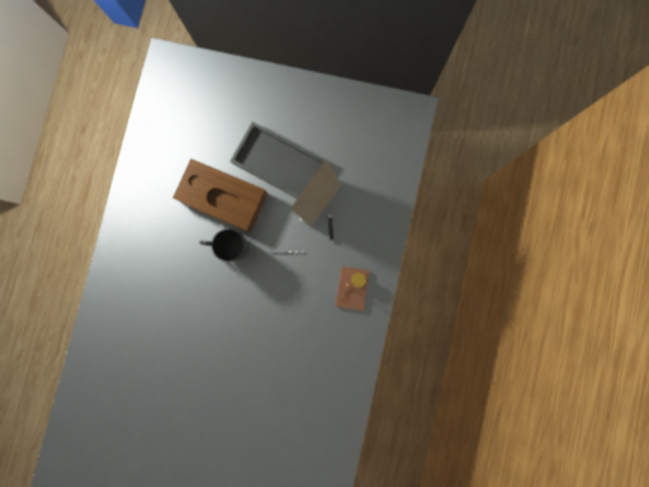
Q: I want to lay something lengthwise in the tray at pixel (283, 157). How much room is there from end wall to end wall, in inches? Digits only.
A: 7.7
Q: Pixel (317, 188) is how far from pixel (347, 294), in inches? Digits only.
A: 10.6
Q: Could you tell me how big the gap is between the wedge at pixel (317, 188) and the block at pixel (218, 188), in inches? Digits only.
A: 3.6
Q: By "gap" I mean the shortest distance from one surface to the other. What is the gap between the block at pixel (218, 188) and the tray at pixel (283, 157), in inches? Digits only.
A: 0.8
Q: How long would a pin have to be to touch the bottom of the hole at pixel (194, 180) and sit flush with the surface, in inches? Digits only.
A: 0.3
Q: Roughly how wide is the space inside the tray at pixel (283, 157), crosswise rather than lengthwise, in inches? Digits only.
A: 3.8
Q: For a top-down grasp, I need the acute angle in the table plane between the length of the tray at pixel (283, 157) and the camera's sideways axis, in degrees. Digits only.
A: 29
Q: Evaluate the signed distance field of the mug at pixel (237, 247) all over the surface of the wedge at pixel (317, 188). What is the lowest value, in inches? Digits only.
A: 5.1
